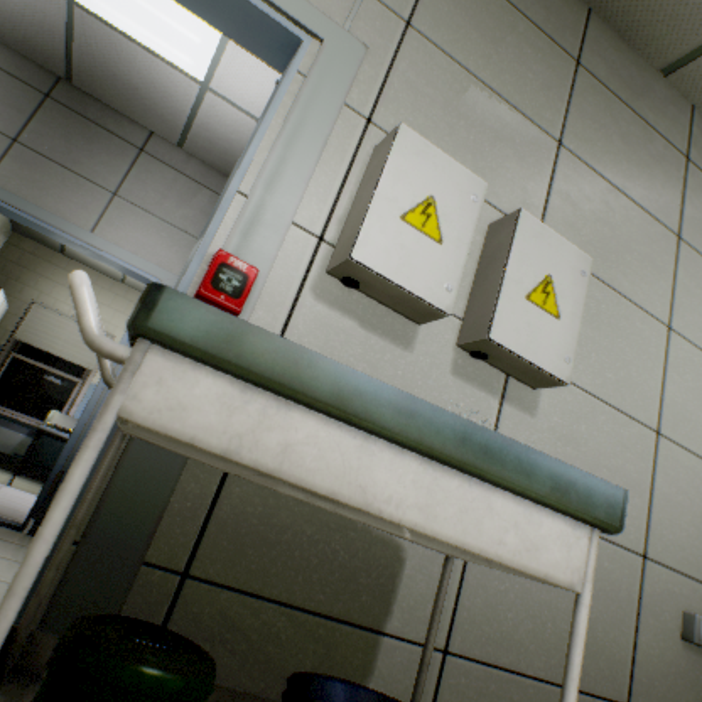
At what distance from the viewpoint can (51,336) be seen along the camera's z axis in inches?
333

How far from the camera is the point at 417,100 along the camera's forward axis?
190 cm

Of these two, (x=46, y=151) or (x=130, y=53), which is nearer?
(x=130, y=53)

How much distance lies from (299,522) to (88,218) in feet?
12.4

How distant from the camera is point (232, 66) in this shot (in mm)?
3601

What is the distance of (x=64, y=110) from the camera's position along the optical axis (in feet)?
14.2

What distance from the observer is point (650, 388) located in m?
2.28

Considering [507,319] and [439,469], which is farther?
[507,319]

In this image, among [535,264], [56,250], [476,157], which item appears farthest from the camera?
[56,250]

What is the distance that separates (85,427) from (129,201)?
6.19 ft

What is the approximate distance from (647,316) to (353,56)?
1633mm

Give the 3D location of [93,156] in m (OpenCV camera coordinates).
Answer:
(-2.16, -1.64, 4.38)

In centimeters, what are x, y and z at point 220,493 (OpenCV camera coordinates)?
(-33, 36, 140)

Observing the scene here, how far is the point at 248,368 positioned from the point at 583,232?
6.20 ft

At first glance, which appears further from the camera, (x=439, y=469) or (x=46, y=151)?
(x=46, y=151)

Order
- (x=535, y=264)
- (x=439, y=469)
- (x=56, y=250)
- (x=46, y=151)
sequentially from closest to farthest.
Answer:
(x=439, y=469) → (x=535, y=264) → (x=46, y=151) → (x=56, y=250)

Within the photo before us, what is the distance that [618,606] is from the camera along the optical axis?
2.01m

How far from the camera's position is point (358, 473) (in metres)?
0.86

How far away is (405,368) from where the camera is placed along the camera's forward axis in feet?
5.64

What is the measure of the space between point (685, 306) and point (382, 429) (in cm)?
224

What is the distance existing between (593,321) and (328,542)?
138 cm

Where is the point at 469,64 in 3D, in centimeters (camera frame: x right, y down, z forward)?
(47, -113, 206)

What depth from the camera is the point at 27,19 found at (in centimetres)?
380
